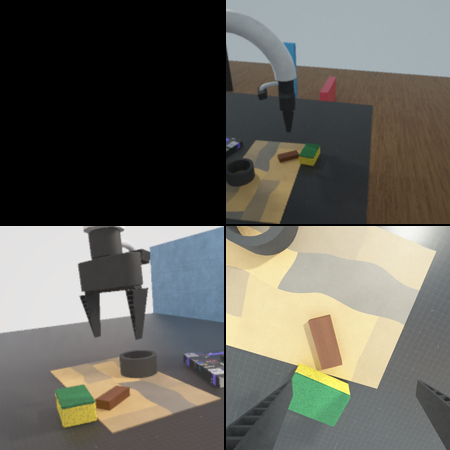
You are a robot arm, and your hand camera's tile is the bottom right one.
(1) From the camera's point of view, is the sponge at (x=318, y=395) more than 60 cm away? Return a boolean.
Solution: false
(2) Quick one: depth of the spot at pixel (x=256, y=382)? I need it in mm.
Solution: ~293 mm
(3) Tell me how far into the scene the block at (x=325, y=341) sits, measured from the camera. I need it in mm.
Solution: ~256 mm
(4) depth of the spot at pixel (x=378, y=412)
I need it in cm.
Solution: ~31.4 cm
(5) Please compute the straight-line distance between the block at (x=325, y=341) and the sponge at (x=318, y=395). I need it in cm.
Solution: ~8.0 cm
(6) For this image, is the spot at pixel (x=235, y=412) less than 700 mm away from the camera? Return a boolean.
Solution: true
